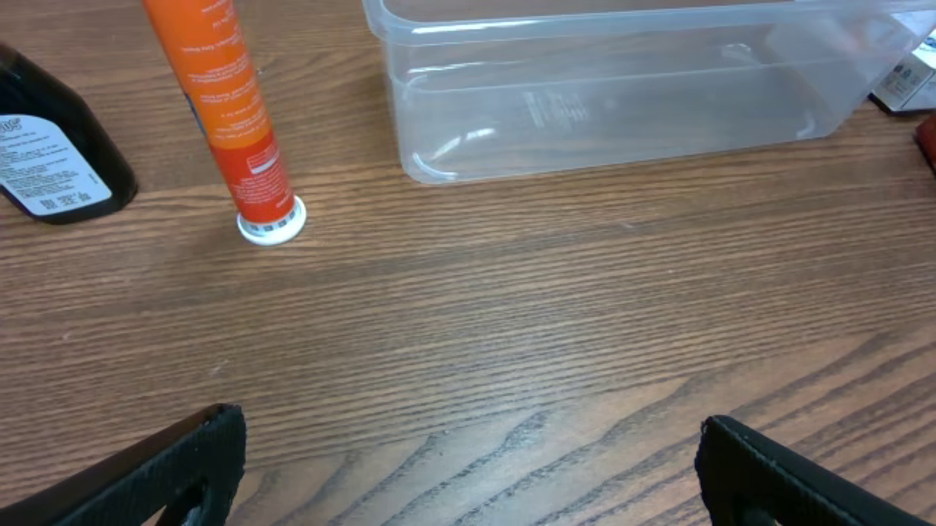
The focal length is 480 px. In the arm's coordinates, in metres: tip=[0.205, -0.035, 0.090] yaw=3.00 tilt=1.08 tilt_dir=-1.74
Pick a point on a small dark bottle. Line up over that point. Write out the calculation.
Small dark bottle: at (66, 174)
Where the gripper would land: (449, 510)
Gap right in the image ~ -0.187 m
Gap up in the image ~ 0.135 m
Image right, in the arm's axes = (cos(yaw), sin(yaw)) = (cos(3.00), sin(3.00)) = (-0.990, 0.141)
Image up, in the arm's axes = (-sin(yaw), cos(yaw)) = (-0.141, -0.990)
Move = gap right * image right + gap up * image up = -0.187 * (-0.990, 0.141) + 0.135 * (-0.141, -0.990) = (0.166, -0.160) m
New position = tip + move = (0.205, -0.035) + (0.166, -0.160) = (0.371, -0.195) m
Distance to move = sqrt(0.166**2 + (-0.160)**2) = 0.231 m
Lined up already (within 0.02 m)? 0.231 >= 0.02, so no
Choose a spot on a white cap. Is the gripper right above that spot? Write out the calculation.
White cap: at (268, 234)
Where the gripper would land: (449, 510)
Gap right in the image ~ -0.095 m
Gap up in the image ~ 0.122 m
Image right, in the arm's axes = (cos(yaw), sin(yaw)) = (cos(3.00), sin(3.00)) = (-0.990, 0.141)
Image up, in the arm's axes = (-sin(yaw), cos(yaw)) = (-0.141, -0.990)
Move = gap right * image right + gap up * image up = -0.095 * (-0.990, 0.141) + 0.122 * (-0.141, -0.990) = (0.077, -0.134) m
New position = tip + move = (0.205, -0.035) + (0.077, -0.134) = (0.282, -0.169) m
Distance to move = sqrt(0.077**2 + (-0.134)**2) = 0.155 m
Lined up (within 0.02 m)? 0.155 >= 0.02, so no
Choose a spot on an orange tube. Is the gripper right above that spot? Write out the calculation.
Orange tube: at (196, 24)
Where the gripper would land: (449, 510)
Gap right in the image ~ -0.091 m
Gap up in the image ~ 0.126 m
Image right, in the arm's axes = (cos(yaw), sin(yaw)) = (cos(3.00), sin(3.00)) = (-0.990, 0.141)
Image up, in the arm's axes = (-sin(yaw), cos(yaw)) = (-0.141, -0.990)
Move = gap right * image right + gap up * image up = -0.091 * (-0.990, 0.141) + 0.126 * (-0.141, -0.990) = (0.072, -0.138) m
New position = tip + move = (0.205, -0.035) + (0.072, -0.138) = (0.277, -0.173) m
Distance to move = sqrt(0.072**2 + (-0.138)**2) = 0.156 m
Lined up (within 0.02 m)? 0.156 >= 0.02, so no
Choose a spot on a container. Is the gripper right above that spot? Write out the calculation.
Container: at (541, 85)
Where the gripper would land: (449, 510)
Gap right in the image ~ 0.036 m
Gap up in the image ~ 0.171 m
Image right, in the arm's axes = (cos(yaw), sin(yaw)) = (cos(3.00), sin(3.00)) = (-0.990, 0.141)
Image up, in the arm's axes = (-sin(yaw), cos(yaw)) = (-0.141, -0.990)
Move = gap right * image right + gap up * image up = 0.036 * (-0.990, 0.141) + 0.171 * (-0.141, -0.990) = (-0.060, -0.164) m
New position = tip + move = (0.205, -0.035) + (-0.060, -0.164) = (0.145, -0.199) m
Distance to move = sqrt((-0.060)**2 + (-0.164)**2) = 0.175 m
Lined up (within 0.02 m)? 0.175 >= 0.02, so no
